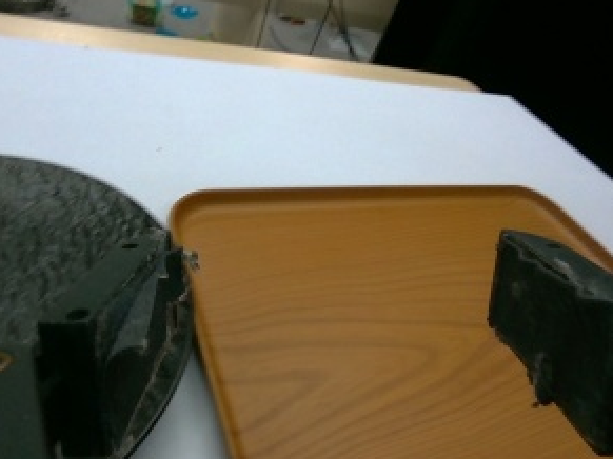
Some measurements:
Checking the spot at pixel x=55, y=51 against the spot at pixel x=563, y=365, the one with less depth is the spot at pixel x=563, y=365.
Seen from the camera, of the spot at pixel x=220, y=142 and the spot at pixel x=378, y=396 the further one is the spot at pixel x=220, y=142.
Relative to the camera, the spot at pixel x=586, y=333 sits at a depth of 7.2 cm.
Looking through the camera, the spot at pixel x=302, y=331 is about 26.1 cm away.
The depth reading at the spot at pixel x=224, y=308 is 25.4 cm.
